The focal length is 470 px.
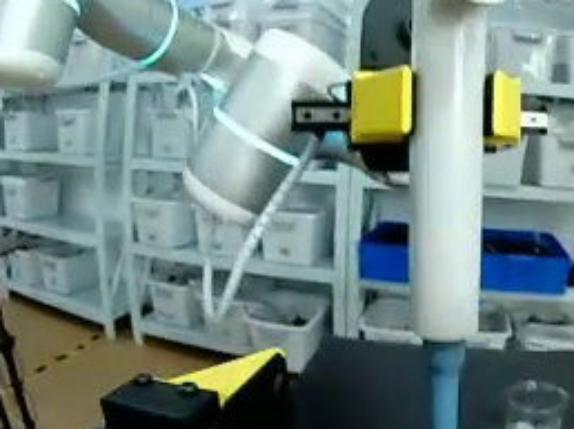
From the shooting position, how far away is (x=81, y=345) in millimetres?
2367

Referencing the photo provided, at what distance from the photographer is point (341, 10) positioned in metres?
2.07

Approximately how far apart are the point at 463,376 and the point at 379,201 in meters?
1.80

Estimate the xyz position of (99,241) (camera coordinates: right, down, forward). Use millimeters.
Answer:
(-1044, 146, 2414)

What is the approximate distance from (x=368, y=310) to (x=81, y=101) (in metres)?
2.32

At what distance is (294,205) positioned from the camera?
2361 millimetres

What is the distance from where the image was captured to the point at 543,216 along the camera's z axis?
2.09 m

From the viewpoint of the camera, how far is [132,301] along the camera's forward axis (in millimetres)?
2446

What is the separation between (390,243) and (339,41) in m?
0.98

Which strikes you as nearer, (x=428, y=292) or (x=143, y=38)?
(x=428, y=292)

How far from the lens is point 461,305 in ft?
0.49

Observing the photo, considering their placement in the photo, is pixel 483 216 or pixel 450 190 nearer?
pixel 450 190

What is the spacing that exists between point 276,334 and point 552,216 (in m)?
1.46

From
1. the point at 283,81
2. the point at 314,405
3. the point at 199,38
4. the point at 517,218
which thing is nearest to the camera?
the point at 283,81

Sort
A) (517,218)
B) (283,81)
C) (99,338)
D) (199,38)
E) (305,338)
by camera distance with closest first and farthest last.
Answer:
(283,81) → (199,38) → (305,338) → (517,218) → (99,338)

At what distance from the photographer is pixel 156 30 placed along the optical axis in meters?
0.60

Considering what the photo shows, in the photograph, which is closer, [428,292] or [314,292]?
[428,292]

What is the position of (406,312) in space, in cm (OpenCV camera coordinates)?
(55.1, 47.0, 215.8)

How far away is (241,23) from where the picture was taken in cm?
201.0

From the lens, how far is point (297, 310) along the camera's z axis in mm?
2237

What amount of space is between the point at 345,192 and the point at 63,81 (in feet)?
6.14

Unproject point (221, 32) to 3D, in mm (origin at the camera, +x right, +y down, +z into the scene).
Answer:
(-121, -283, 715)

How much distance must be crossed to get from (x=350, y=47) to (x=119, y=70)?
1.29m
